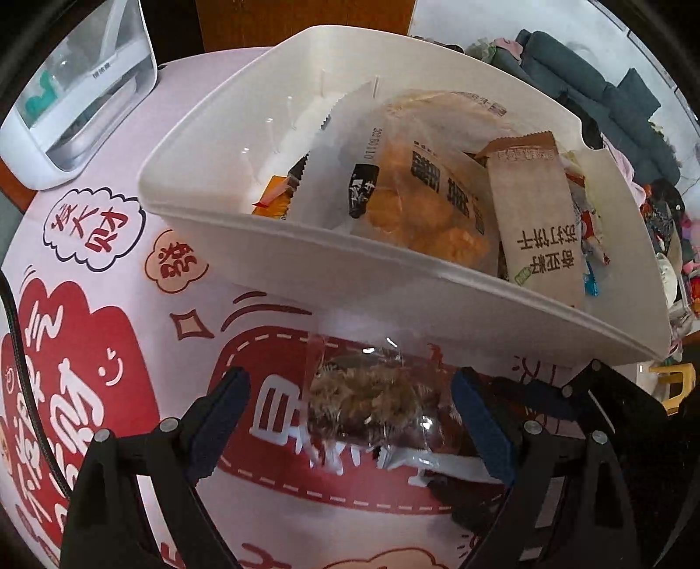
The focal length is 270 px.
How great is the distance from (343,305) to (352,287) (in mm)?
35

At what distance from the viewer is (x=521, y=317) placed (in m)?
0.087

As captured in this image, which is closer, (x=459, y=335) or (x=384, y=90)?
(x=459, y=335)

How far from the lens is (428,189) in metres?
0.106

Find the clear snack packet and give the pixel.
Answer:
(372, 398)

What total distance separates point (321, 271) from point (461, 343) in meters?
0.109

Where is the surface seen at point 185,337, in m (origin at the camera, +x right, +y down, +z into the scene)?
(-0.101, 0.025, 0.144)

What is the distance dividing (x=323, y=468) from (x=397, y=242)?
123 mm

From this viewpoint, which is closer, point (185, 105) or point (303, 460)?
point (303, 460)

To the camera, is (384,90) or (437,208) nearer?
(437,208)

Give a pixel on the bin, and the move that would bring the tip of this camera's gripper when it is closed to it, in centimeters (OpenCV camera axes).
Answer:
(350, 272), offset (0.1, -4.3, -4.1)

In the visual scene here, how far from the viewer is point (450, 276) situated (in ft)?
0.241

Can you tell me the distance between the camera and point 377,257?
0.073 metres

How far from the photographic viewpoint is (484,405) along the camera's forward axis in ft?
0.259

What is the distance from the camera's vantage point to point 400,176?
10.1 cm

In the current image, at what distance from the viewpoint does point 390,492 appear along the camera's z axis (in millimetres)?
124

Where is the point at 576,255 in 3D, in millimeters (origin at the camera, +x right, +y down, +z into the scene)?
(139, -25, 119)

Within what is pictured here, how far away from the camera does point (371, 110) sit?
0.375 feet

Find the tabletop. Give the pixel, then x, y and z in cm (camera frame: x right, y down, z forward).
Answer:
[131, 245], at (-17.3, -4.1, 16.1)

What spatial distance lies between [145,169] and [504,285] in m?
0.138
